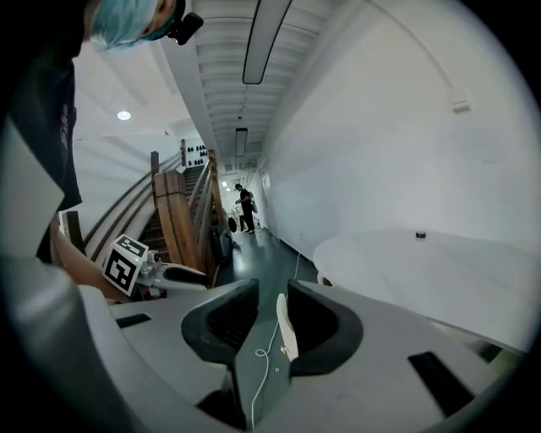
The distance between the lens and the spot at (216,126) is 2.0 m.
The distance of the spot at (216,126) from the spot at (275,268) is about 2.7 m.
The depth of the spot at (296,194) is 1.8 m.
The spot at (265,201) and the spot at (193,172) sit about 2.6 m from each other.
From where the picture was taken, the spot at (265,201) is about 3.7 m away.
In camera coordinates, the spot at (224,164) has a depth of 3.8 m.
